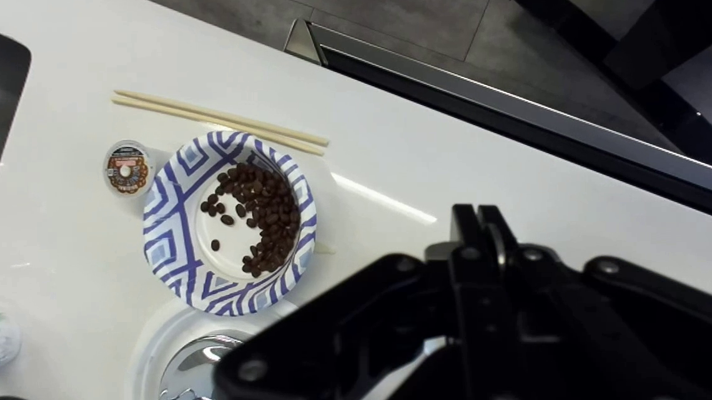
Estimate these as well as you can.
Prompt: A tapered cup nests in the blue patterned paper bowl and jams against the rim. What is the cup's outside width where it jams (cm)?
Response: 13.6

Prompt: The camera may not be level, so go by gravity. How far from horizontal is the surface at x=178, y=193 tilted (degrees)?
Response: 62

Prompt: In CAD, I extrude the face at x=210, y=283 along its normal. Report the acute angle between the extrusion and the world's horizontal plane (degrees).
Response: 23

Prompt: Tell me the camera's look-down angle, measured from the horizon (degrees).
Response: 74

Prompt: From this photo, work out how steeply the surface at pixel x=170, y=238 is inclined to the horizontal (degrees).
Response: 60

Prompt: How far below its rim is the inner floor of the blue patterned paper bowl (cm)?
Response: 3.7

